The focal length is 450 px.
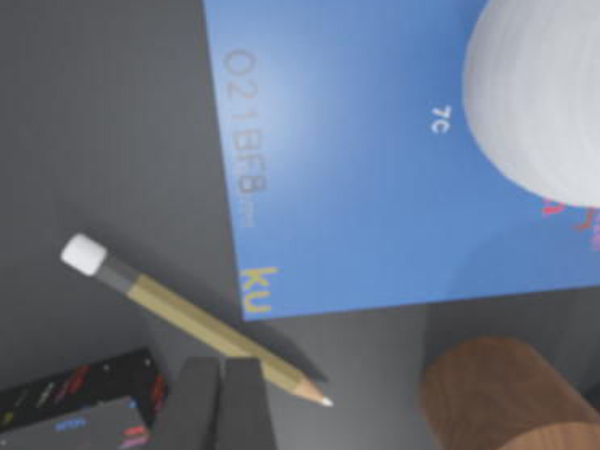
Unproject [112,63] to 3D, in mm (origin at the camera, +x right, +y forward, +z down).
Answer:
(-61, 145, -52)

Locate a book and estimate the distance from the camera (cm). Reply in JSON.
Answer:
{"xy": [384, 129], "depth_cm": 14.6}

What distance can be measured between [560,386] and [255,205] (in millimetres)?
128

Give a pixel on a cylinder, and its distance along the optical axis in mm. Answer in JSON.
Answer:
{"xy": [523, 442], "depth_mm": 150}

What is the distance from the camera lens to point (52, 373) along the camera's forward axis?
0.180 meters

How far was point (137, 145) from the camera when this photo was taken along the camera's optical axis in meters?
0.154

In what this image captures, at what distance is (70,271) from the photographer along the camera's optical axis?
0.546ft

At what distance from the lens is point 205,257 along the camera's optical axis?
0.170 metres

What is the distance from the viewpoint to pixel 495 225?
0.162 m

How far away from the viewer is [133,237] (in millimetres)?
165

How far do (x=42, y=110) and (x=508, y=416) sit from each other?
188 mm

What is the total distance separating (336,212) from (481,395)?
0.088 metres

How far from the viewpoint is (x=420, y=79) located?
0.143 m

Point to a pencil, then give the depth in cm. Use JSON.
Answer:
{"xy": [184, 313], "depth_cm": 16.6}

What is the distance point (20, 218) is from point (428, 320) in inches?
6.41

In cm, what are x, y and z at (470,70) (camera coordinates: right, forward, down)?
(4.1, 11.4, -3.7)

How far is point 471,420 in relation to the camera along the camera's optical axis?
0.165 meters

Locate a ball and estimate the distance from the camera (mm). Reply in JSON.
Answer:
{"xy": [584, 70], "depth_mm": 89}
